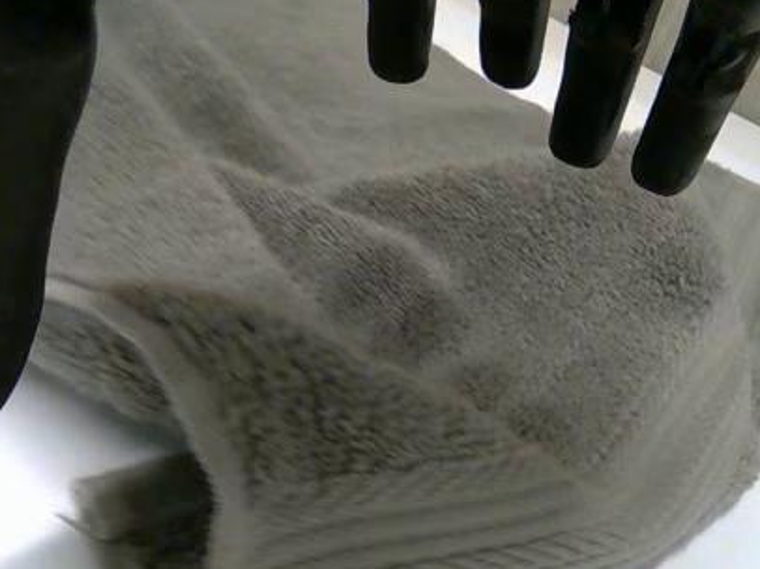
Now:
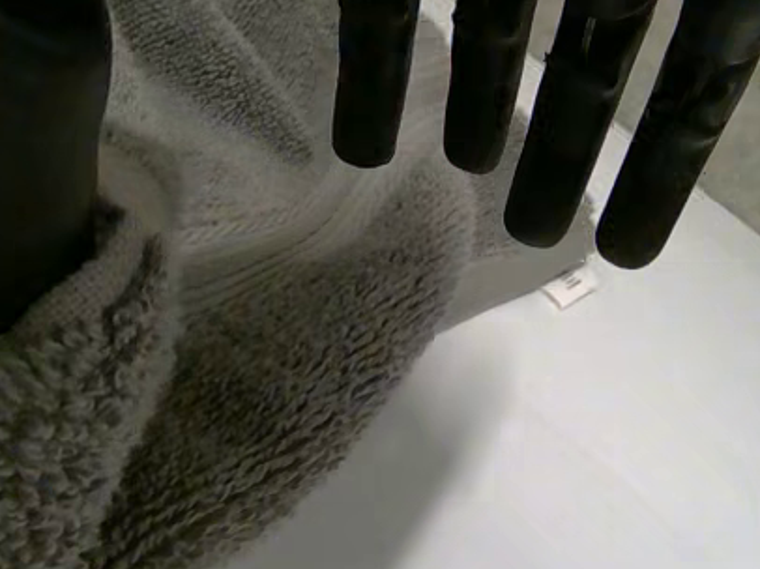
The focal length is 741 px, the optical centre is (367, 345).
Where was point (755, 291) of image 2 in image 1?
out of view
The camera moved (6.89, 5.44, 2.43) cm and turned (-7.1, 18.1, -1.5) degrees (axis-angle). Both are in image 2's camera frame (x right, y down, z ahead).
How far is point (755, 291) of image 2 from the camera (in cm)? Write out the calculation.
In image 1: out of view, so can't triangulate
Estimated depth ≈ 52.1 cm
